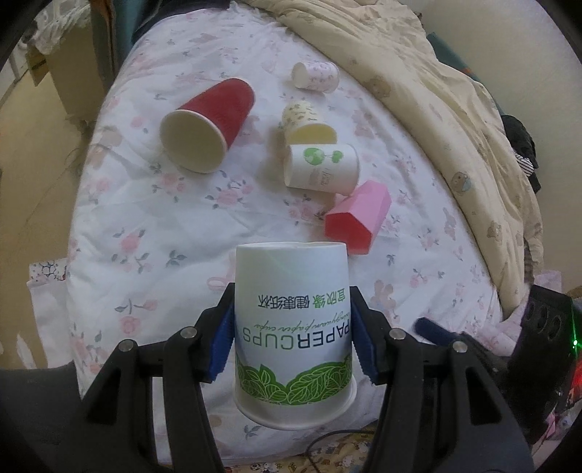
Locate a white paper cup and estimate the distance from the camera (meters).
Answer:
(291, 328), 0.078 meters

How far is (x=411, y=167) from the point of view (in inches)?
15.35

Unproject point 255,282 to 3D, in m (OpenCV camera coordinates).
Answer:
(-0.014, 0.019, 0.084)

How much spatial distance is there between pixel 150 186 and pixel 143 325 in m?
0.150

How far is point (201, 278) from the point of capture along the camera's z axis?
0.209m

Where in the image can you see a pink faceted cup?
(358, 215)

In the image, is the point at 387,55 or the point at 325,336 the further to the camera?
the point at 387,55

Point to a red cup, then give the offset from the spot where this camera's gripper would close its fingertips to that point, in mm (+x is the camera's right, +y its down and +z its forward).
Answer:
(207, 124), offset (-79, -137, 51)

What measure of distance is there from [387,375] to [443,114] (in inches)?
24.99

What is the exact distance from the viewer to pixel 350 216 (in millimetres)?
238

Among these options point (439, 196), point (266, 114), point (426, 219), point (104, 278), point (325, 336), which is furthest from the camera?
point (439, 196)

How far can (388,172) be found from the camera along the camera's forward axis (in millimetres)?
373

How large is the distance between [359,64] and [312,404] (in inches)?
23.11

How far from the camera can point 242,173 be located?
0.264 meters

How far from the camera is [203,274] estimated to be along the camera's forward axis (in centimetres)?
21.2

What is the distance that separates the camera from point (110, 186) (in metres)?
0.185

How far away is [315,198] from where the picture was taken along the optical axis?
29.3cm

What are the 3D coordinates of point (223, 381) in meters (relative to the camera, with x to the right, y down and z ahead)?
(-0.069, 0.146, 0.180)

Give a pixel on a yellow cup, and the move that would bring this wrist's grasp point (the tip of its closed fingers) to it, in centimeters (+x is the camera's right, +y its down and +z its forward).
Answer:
(306, 124), offset (1.6, -16.6, 11.6)

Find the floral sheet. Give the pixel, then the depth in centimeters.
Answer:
(153, 218), 20.6 centimeters

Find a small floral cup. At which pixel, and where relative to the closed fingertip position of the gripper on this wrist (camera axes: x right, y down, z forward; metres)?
[315, 76], offset (0.040, -0.315, 0.198)

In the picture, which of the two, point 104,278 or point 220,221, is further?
point 220,221

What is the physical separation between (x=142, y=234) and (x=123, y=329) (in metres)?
0.099
